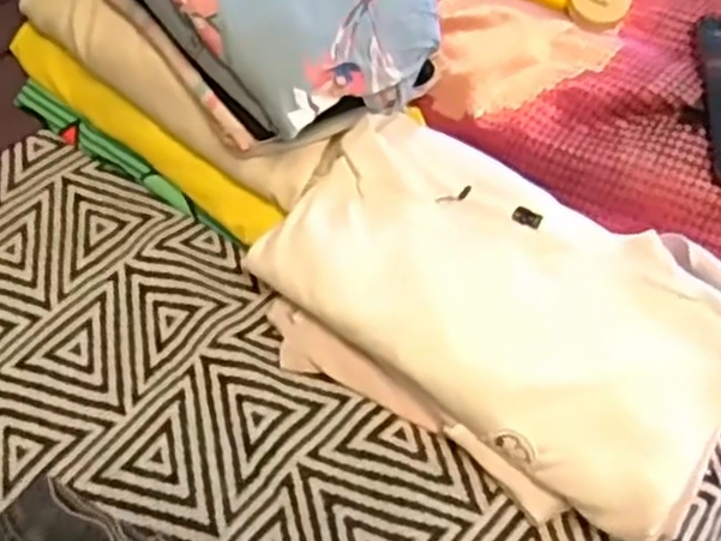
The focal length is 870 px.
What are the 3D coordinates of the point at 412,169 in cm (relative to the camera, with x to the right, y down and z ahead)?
(3.8, -7.6, 65.8)

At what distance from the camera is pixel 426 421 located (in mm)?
621

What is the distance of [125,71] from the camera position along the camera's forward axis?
0.689m

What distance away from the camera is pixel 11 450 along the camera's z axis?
598 millimetres

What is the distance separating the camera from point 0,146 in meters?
0.739

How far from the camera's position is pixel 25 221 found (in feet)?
2.306

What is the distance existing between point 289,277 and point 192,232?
5.34 inches

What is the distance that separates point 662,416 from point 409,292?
0.564 ft

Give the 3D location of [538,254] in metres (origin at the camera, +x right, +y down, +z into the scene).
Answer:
(0.119, -0.011, 0.606)

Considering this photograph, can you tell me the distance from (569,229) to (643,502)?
0.185m

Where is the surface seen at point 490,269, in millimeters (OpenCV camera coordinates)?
(86, -2, 601)

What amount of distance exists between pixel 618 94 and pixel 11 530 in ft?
1.798

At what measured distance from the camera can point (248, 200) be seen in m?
0.667

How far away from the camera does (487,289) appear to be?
593mm

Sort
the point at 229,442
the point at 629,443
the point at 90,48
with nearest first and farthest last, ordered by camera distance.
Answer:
1. the point at 629,443
2. the point at 229,442
3. the point at 90,48

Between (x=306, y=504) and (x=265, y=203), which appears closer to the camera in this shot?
(x=306, y=504)

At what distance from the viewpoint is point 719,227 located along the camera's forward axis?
2.192 ft

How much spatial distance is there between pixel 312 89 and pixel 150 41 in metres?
0.158

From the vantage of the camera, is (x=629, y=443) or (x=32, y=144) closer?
(x=629, y=443)

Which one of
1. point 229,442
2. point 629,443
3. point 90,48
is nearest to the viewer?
point 629,443

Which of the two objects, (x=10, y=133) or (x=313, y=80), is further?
(x=10, y=133)

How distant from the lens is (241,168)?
25.75 inches
